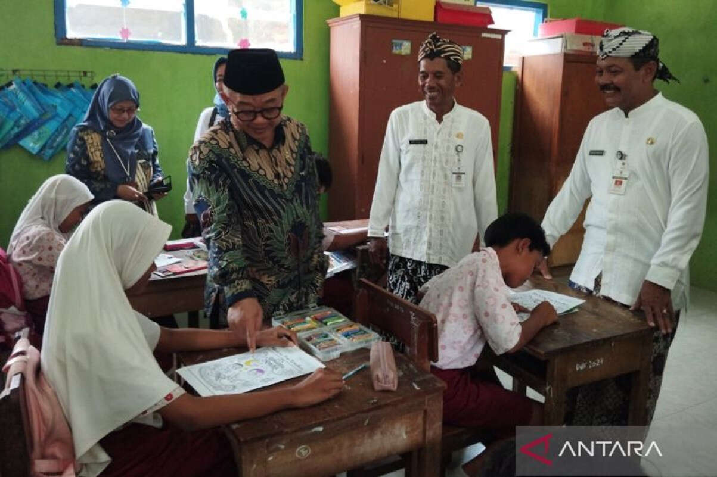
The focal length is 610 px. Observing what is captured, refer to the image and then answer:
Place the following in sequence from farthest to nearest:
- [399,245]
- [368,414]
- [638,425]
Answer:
[399,245] > [638,425] > [368,414]

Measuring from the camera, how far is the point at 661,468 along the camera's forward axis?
8.01ft

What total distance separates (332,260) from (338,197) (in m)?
1.79

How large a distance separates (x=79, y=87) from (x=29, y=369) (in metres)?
3.13

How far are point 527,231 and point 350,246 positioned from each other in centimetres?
127

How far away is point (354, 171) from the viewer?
4539 millimetres

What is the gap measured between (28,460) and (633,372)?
68.9 inches

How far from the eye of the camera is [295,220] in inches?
69.7

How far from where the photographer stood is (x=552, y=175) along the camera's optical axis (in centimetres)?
529

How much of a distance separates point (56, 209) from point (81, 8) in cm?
180

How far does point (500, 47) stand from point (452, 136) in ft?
8.71

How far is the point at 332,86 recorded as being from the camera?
477 cm

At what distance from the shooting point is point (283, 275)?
1806 mm

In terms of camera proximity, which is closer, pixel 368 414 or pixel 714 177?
pixel 368 414

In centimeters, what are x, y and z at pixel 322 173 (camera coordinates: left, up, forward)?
(17, 30, 283)

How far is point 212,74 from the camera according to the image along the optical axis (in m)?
4.36

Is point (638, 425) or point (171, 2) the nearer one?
point (638, 425)

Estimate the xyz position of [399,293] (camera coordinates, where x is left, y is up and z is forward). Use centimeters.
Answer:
(-18, -25, 274)

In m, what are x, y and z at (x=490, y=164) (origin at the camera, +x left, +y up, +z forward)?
(-0.57, 0.32, 2.61)

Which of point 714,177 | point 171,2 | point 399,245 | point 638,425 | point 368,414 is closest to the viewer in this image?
point 368,414

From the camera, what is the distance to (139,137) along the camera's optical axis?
3.56 m

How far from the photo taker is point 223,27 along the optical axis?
439 cm

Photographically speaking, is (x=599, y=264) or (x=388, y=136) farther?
(x=388, y=136)
